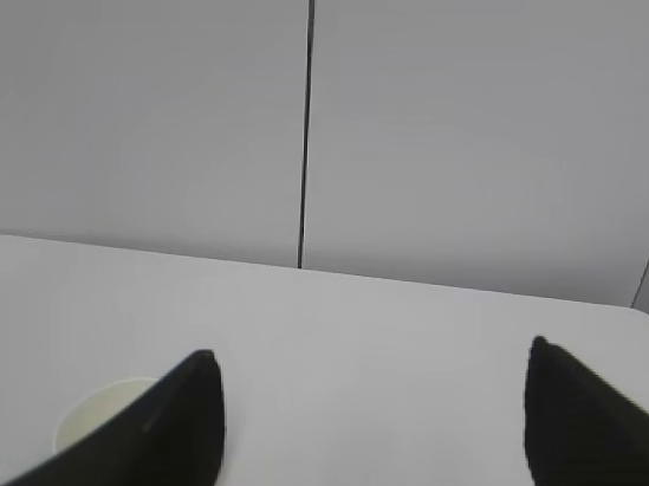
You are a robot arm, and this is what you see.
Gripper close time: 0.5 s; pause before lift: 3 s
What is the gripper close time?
0.5 s

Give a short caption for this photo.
Dark gripper fingers over a white table with a pale round object at the lower left.

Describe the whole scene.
A plain white surface meets a light grey panelled wall with a thin dark vertical seam. A pale, round object, partly hidden, sits at the lower left. Two dark, blurry gripper fingers reach in from the bottom corners.

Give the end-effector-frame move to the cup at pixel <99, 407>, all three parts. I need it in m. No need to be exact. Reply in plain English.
0.15 m left, 0.13 m down and 0.16 m forward in the gripper frame.

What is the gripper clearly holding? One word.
Nothing

